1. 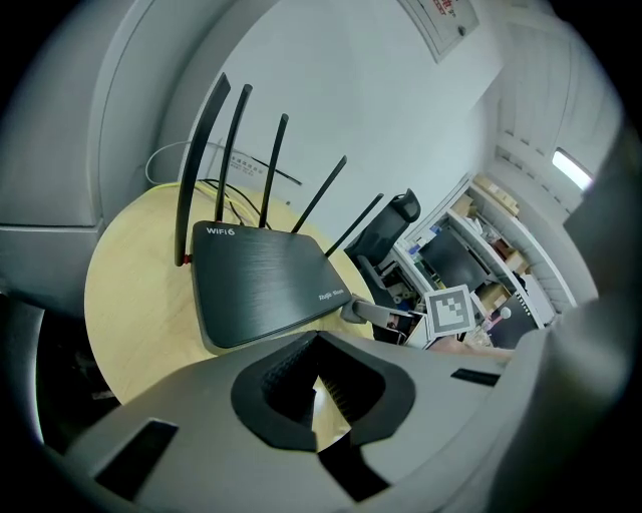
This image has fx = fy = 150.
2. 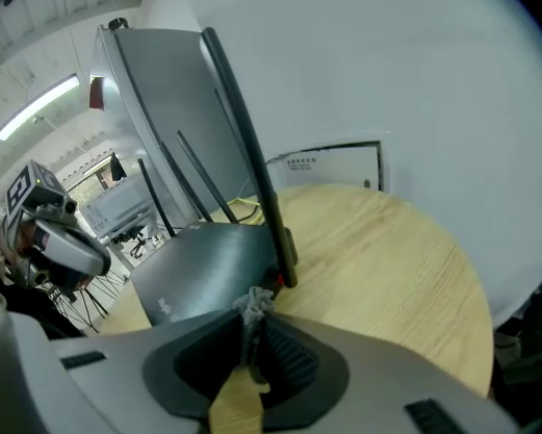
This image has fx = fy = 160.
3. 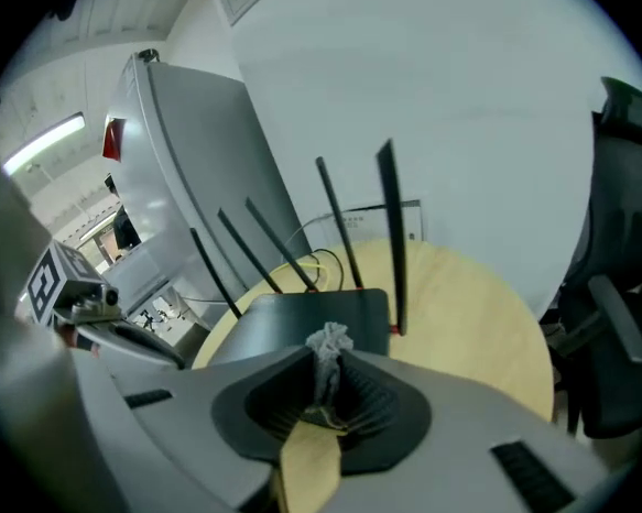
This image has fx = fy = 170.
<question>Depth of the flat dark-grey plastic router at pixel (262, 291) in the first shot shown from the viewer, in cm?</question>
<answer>17.7 centimeters</answer>
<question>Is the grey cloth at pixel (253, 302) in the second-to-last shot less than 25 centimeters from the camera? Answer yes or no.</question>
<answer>yes</answer>
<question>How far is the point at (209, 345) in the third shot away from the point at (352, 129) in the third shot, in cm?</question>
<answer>61.4 centimeters</answer>
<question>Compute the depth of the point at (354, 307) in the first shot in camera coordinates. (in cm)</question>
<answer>27.5 centimeters</answer>
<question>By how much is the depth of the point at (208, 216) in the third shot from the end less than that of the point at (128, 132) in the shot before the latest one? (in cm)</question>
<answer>12.2 centimeters</answer>
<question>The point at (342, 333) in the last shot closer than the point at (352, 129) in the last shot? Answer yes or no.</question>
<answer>yes</answer>
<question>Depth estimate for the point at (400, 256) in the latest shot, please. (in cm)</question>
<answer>13.1 centimeters</answer>
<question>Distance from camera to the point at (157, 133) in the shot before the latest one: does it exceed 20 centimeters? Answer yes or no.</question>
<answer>yes</answer>
